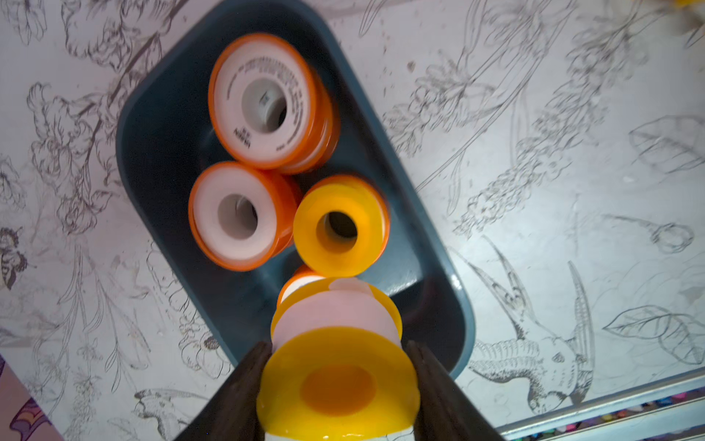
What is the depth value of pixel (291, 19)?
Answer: 137 millimetres.
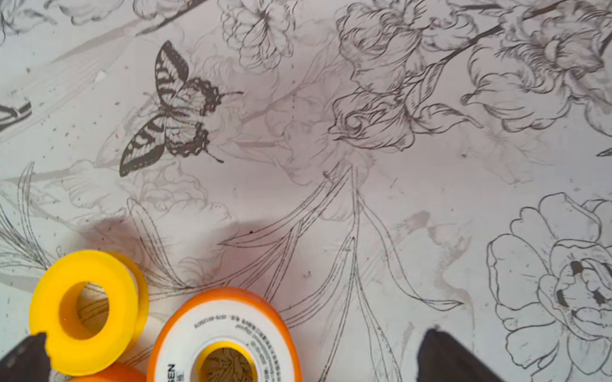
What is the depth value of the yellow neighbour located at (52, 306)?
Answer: 193 millimetres.
